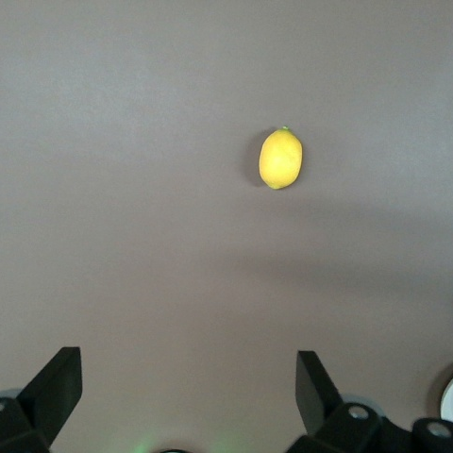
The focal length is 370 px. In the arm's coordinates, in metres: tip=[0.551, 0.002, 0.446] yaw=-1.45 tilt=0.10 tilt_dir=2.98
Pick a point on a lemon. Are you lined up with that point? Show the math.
Lemon: at (281, 148)
Where the gripper would land: (213, 218)
Error right in the picture ≈ 0.101 m
Error up in the picture ≈ 0.110 m
Picture right, in the arm's axes = (cos(yaw), sin(yaw)) = (cos(-1.45), sin(-1.45)) = (0.121, -0.993)
Picture up, in the arm's axes = (-sin(yaw), cos(yaw)) = (0.993, 0.121)
Move = error right * picture right + error up * picture up = 0.101 * (0.121, -0.993) + 0.110 * (0.993, 0.121) = (0.121, -0.087) m
New position = tip + move = (0.551, 0.002) + (0.121, -0.087) = (0.672, -0.085) m
Length of the move = sqrt(0.121^2 + (-0.087)^2) = 0.149 m
Lined up (within 0.02 m)? 0.149 >= 0.02, so no
